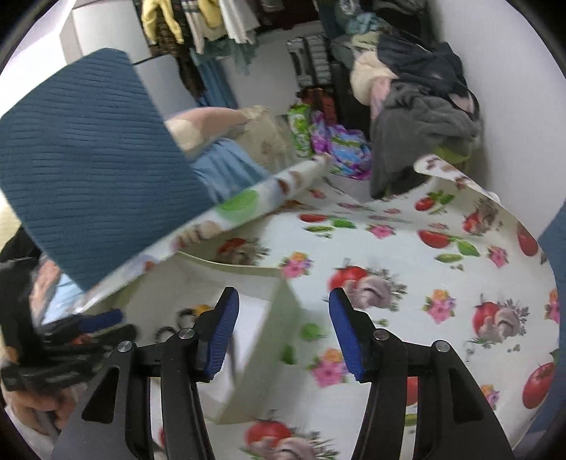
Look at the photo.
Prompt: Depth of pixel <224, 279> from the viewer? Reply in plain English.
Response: Close to 12.2 in.

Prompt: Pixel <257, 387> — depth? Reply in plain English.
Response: 7.6 in or so.

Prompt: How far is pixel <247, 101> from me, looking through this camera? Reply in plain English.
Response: It's roughly 82.5 in from the lens.

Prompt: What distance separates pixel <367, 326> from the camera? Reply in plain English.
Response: Somewhere near 3.3 in.

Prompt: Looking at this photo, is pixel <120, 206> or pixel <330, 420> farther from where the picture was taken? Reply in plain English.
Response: Pixel <120, 206> is more distant.

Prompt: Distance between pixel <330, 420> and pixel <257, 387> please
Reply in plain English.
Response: Around 4.0 in.

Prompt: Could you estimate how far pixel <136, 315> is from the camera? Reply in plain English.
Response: I'd estimate 11.2 in.

